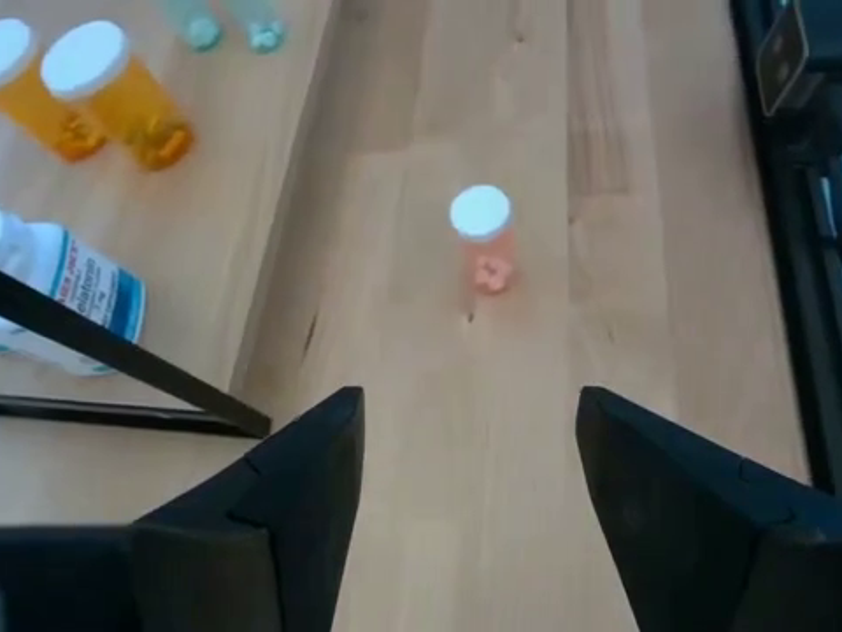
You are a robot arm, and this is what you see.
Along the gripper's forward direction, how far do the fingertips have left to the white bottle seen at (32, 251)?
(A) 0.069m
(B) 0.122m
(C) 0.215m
B
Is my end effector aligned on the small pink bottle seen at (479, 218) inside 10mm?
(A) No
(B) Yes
A
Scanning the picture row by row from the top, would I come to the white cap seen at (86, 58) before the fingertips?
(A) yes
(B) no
A
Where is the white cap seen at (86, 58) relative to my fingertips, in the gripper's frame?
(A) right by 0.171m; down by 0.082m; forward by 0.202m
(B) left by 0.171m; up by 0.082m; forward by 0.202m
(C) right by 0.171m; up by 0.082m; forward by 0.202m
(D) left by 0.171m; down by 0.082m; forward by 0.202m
B
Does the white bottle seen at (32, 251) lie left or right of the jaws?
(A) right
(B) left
B
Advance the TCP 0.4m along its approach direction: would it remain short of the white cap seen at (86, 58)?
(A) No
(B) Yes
A
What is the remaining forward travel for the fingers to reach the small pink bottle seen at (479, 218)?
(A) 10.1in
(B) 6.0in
B
